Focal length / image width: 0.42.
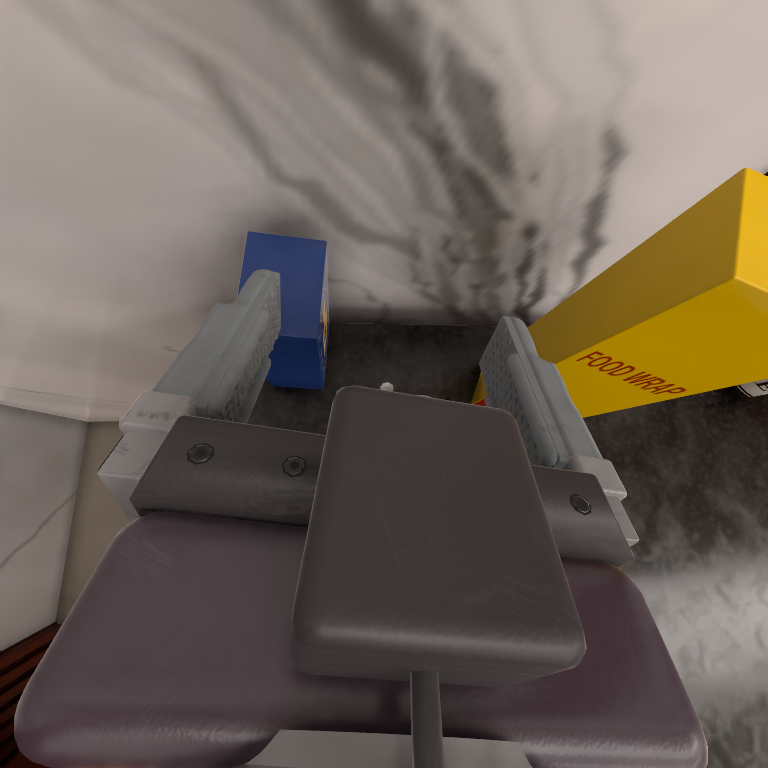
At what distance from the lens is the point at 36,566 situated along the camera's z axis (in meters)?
0.937

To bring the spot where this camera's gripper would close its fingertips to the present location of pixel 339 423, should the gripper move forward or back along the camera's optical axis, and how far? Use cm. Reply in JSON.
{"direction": "back", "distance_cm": 10.5}

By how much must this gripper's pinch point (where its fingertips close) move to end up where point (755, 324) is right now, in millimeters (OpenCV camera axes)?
(159, 2, -5)

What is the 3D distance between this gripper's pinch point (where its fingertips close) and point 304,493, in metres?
0.104

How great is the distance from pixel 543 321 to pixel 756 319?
0.146m

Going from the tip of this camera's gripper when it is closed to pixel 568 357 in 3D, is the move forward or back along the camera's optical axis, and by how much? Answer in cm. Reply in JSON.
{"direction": "forward", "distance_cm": 7.4}

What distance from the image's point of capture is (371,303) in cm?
40.3

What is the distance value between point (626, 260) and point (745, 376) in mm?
87

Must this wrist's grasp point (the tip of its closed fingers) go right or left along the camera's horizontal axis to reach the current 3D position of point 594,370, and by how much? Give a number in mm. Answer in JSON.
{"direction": "right", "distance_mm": 138}

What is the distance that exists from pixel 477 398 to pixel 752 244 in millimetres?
252

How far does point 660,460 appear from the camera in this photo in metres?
0.410

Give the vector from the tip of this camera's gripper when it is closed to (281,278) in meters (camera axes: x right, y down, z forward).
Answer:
(-0.072, -0.044, 0.081)

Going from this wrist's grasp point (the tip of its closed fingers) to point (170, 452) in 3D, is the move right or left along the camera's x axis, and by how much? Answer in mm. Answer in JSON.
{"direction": "left", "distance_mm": 42}

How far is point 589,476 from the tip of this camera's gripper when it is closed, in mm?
101

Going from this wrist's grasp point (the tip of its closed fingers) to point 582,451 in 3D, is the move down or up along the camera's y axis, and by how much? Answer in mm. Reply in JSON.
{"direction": "down", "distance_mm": 47}

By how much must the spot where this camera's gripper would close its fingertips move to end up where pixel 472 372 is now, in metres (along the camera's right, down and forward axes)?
(0.101, 0.015, 0.248)

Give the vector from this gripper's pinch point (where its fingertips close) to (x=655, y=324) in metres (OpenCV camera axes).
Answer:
(0.133, -0.002, 0.017)

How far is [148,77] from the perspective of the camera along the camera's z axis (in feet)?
0.546

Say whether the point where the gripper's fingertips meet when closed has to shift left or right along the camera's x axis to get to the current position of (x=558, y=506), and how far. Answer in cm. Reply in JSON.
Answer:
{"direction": "right", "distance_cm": 3.5}

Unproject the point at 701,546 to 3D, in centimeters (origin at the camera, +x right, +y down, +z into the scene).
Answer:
(35.7, 18.3, 39.1)
